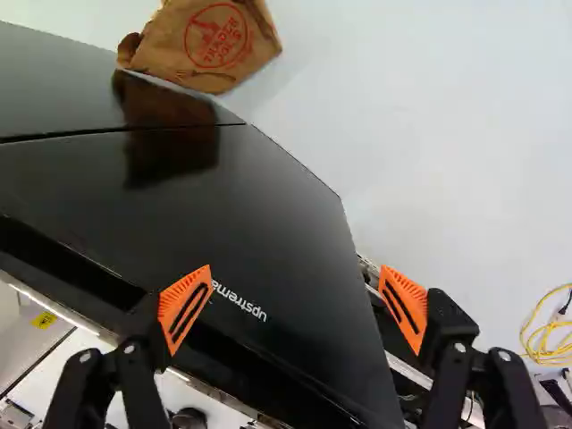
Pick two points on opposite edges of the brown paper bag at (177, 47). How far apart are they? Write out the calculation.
Physical size: about 45.2 cm
Opposite edges: (119, 47), (281, 47)
Size in the image = 281 - 119 = 162 px
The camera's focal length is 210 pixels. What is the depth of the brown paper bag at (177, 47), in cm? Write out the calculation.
Distance from the camera = focal length * physical size / size in the image = 210 * 45.2 / 162 = 58.6 cm
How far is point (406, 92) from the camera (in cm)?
75.0
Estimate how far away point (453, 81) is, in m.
0.721
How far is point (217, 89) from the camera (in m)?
0.742
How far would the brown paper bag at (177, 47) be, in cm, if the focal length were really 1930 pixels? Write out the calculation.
Distance from the camera = focal length * physical size / size in the image = 1930 * 45.2 / 162 = 538.5 cm
